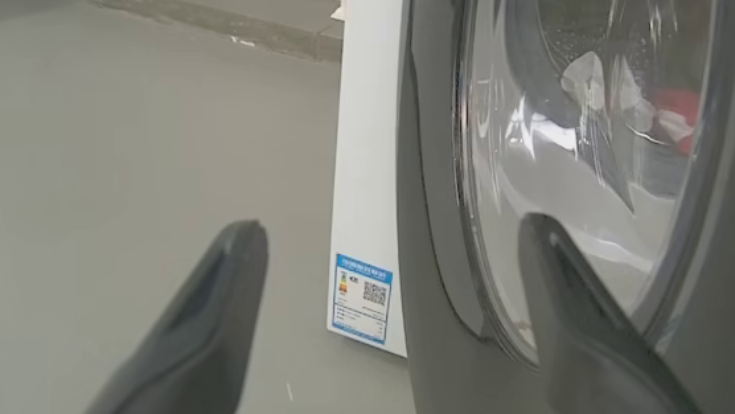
Input: Which one's further back, point 52,359 or point 164,281?
1: point 52,359
2: point 164,281
Output: 2
Input: Which has the larger depth value, point 64,378 or point 303,17?
1: point 303,17
2: point 64,378
Output: 1
Input: What is the Euclidean distance between point 332,365 and point 164,281?
1: 221mm
2: 135mm
Output: 1
Input: Need depth of point 36,281 from the camera.
1: 1571mm
2: 740mm
Output: 2
Input: What's the distance to point 332,365 from the camera position?
1: 707mm
2: 449mm
Output: 1
Input: Is distance camera to point 81,388 smaller than 500mm?
1: No
2: Yes
Output: 1
Input: For the log: distance between point 52,359 and point 64,378?
1: 51mm
2: 29mm
3: 89mm
Output: 2
Input: what is distance between point 36,281 and point 81,388
1: 167mm
2: 315mm
Output: 1
